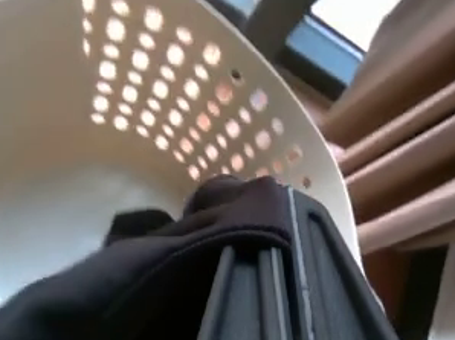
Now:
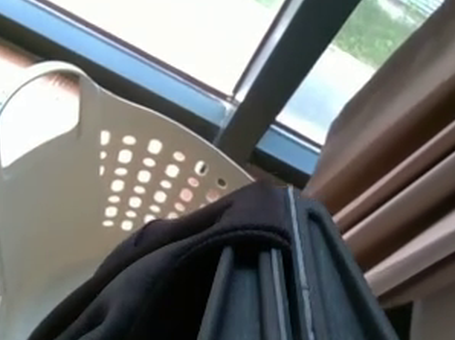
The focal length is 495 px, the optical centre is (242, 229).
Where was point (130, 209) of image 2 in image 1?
[124, 103]
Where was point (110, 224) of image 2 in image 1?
[100, 121]
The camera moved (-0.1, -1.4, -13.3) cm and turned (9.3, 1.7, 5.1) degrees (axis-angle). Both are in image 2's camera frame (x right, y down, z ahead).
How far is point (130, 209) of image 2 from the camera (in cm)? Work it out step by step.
Match in image 1: (124, 103)
Lens distortion: small
Without the rotation = (124, 103) rotated by (-9.3, -1.7, -5.1) degrees = (105, 196)
Shift in x = 105 − 130 = -25 px
Pixels from centre = 105 − 242 = -137 px
Depth = (focal length × move right − pixels from centre × move ahead) ÷ shift = (495 × (-0.1) − (-137) × (-13.3)) ÷ (-25) = (-49.5 − 1822.1) ÷ (-25) = -1871.6 ÷ (-25) = 74.9 cm
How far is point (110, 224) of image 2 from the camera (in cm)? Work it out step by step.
Match in image 1: (100, 121)
Lens distortion: small
Without the rotation = (100, 121) rotated by (-9.3, -1.7, -5.1) degrees = (82, 216)
Shift in x = 82 − 110 = -28 px
Pixels from centre = 82 − 242 = -160 px
Depth = (focal length × move right − pixels from centre × move ahead) ÷ shift = (495 × (-0.1) − (-160) × (-13.3)) ÷ (-28) = (-49.5 − 2128) ÷ (-28) = -2177.5 ÷ (-28) = 77.8 cm
